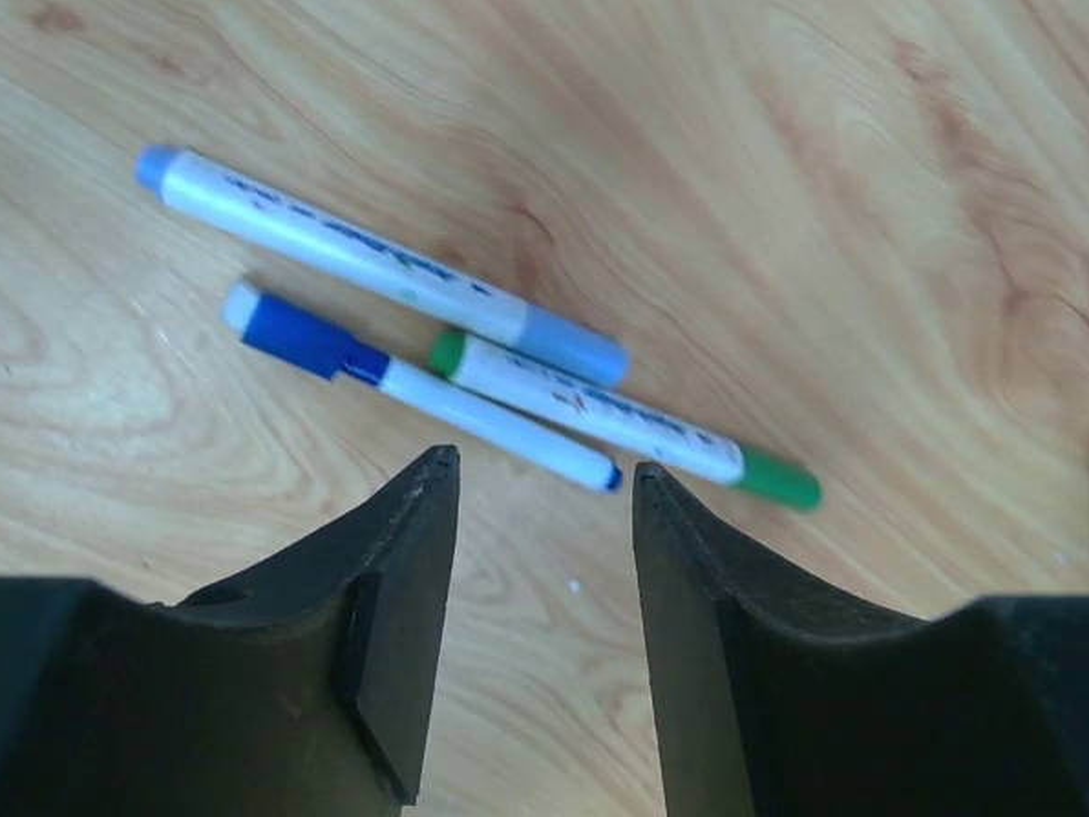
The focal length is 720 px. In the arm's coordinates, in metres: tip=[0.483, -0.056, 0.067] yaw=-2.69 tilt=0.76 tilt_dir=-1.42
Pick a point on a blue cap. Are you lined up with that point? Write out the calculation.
Blue cap: pixel (554, 340)
Spot straight below the gripper: (505, 432)
Gap right in the image ≈ 0.013 m
Gap up in the image ≈ 0.024 m
Image right, in the arm's axes = (cos(yaw), sin(yaw)) = (cos(-2.69), sin(-2.69)) = (-0.900, -0.436)
Image up, in the arm's axes = (-sin(yaw), cos(yaw)) = (0.436, -0.900)
Move = gap right × image right + gap up × image up = 0.013 × (-0.900, -0.436) + 0.024 × (0.436, -0.900) = (-0.001, -0.027) m
Target = tip + move = (0.483, -0.056) + (-0.001, -0.027) = (0.482, -0.083) m
Distance to move = √((-0.001)² + (-0.027)²) = 0.027 m
Lined up (within 0.02 m)? 0.027 ≥ 0.02, so no
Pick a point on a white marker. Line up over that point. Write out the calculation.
White marker: pixel (269, 324)
Spot straight below the gripper: (505, 432)
Gap right in the image ≈ -0.056 m
Gap up in the image ≈ 0.028 m
Image right, in the arm's axes = (cos(yaw), sin(yaw)) = (cos(-2.69), sin(-2.69)) = (-0.900, -0.436)
Image up, in the arm's axes = (-sin(yaw), cos(yaw)) = (0.436, -0.900)
Move = gap right × image right + gap up × image up = -0.056 × (-0.900, -0.436) + 0.028 × (0.436, -0.900) = (0.063, -0.001) m
Target = tip + move = (0.483, -0.056) + (0.063, -0.001) = (0.546, -0.057) m
Distance to move = √(0.063² + (-0.001)²) = 0.063 m
Already lined up (within 0.02 m)? 0.063 ≥ 0.02, so no
